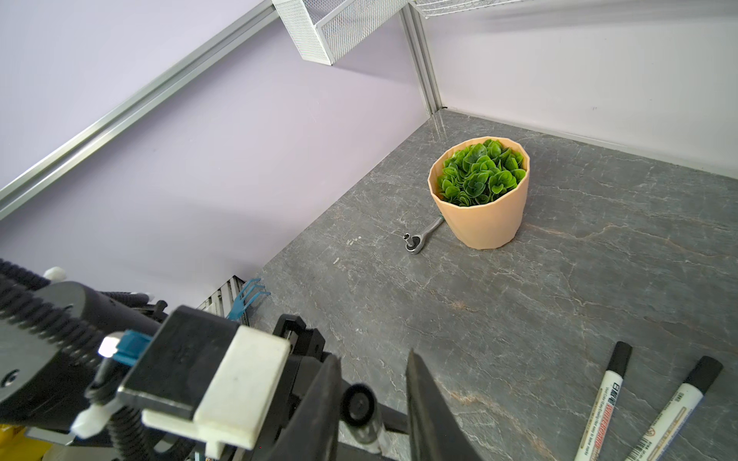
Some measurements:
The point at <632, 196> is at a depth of 38 cm.
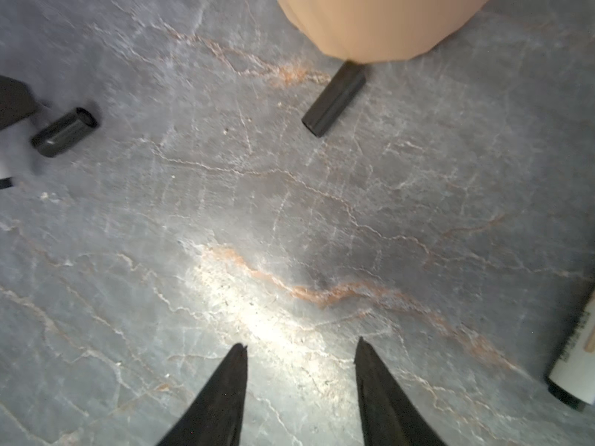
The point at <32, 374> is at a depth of 17 cm.
